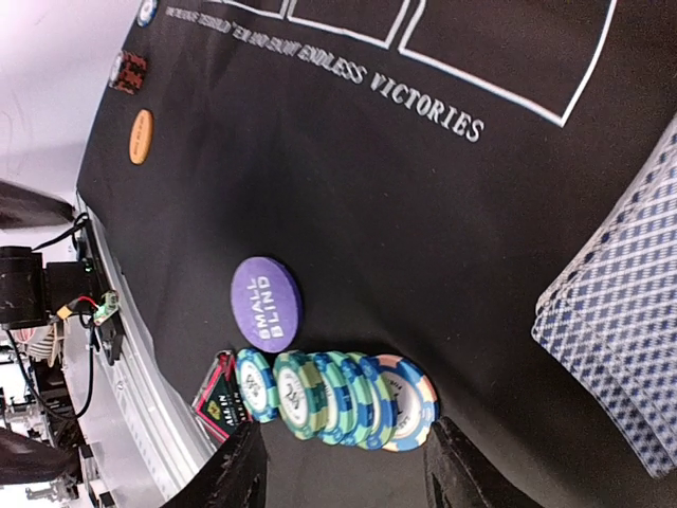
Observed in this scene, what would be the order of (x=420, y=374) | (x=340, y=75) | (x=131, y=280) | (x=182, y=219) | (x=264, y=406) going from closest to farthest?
1. (x=420, y=374)
2. (x=340, y=75)
3. (x=264, y=406)
4. (x=182, y=219)
5. (x=131, y=280)

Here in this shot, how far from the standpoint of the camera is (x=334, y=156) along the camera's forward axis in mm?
144

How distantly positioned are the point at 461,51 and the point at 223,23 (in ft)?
0.553

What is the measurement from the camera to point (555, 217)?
0.094 meters

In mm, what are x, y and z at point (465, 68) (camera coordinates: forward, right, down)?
(109, 44, -64)

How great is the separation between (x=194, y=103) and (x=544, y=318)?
0.774 ft

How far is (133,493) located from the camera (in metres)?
0.371

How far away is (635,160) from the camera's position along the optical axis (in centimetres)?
7.7

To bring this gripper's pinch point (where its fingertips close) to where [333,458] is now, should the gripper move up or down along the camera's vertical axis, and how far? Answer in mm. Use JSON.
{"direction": "down", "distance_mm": 43}

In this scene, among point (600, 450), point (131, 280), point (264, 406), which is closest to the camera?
point (600, 450)

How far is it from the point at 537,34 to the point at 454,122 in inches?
1.72

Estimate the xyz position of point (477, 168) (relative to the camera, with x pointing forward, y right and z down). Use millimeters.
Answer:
(109, 44, -27)

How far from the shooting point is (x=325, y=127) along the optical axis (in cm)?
14.7

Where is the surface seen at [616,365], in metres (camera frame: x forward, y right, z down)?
(0.066, 0.066, 0.027)

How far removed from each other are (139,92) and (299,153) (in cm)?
25.3

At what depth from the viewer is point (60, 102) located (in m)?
0.364

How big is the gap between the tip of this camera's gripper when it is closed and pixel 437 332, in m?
0.047

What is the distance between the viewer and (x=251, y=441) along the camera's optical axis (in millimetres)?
82

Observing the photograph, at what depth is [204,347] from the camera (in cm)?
20.8

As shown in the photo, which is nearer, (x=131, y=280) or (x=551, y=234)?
(x=551, y=234)

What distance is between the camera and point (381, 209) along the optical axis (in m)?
0.131

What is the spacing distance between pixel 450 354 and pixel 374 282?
38 mm

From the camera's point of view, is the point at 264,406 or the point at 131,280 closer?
the point at 264,406

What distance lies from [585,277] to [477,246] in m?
0.044

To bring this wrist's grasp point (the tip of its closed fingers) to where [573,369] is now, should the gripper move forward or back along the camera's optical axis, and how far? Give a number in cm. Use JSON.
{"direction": "back", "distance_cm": 1.8}

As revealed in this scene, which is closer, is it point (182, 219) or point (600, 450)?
point (600, 450)

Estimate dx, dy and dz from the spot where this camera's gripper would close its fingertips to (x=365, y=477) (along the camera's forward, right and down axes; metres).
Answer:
(0.044, 0.010, 0.047)
